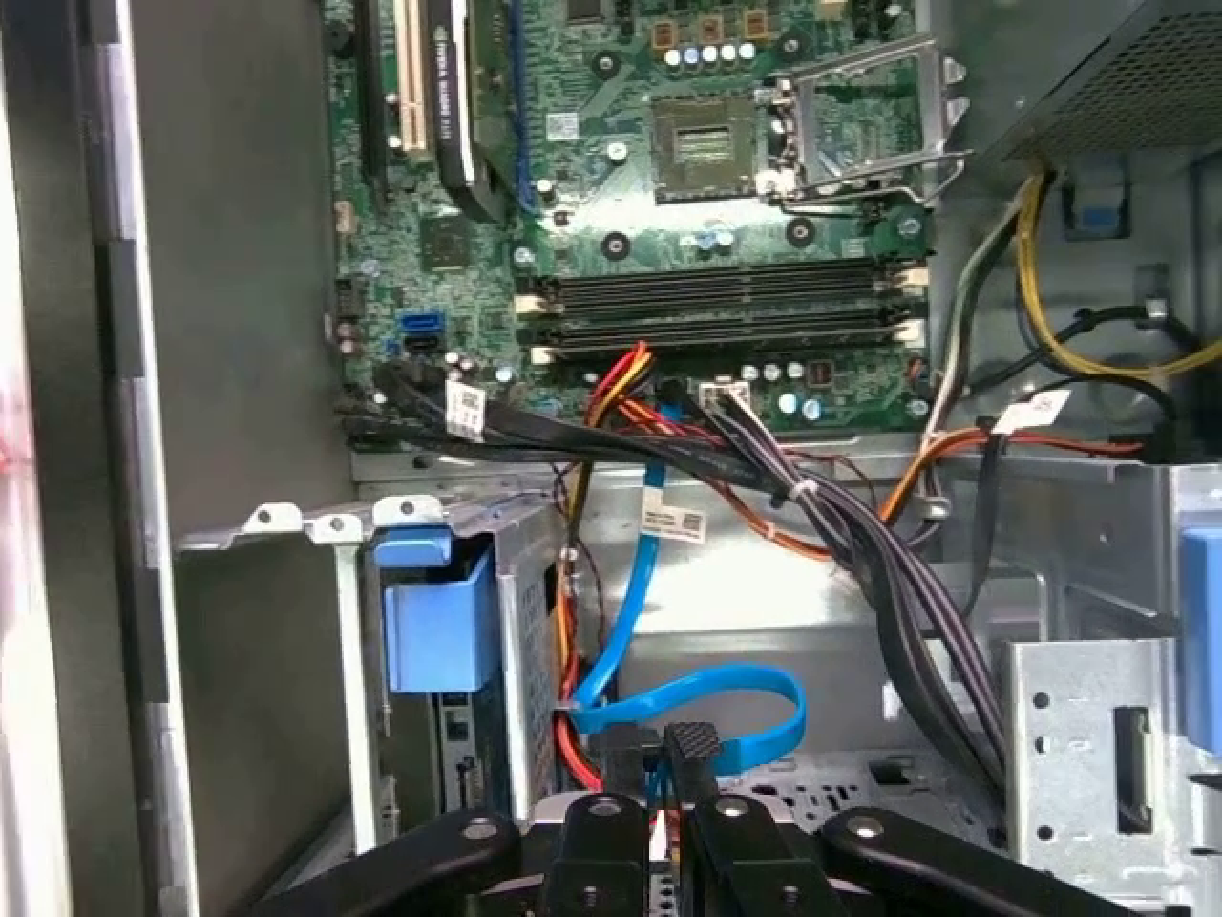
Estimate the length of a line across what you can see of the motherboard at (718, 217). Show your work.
True span ≈ 24.2 cm
Edge pixels: (337, 217), (927, 217)
Span in pixels = 927 - 337 = 590 px
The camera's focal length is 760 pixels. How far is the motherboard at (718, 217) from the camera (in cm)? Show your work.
Depth = focal length · true span / span in pixels = 760 · 24.2 / 590 = 31.2 cm
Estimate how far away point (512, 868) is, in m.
0.105
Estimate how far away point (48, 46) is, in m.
0.166
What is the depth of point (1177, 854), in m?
0.164
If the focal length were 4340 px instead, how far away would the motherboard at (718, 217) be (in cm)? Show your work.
Depth = focal length · true span / span in pixels = 4340 · 24.2 / 590 = 178.0 cm
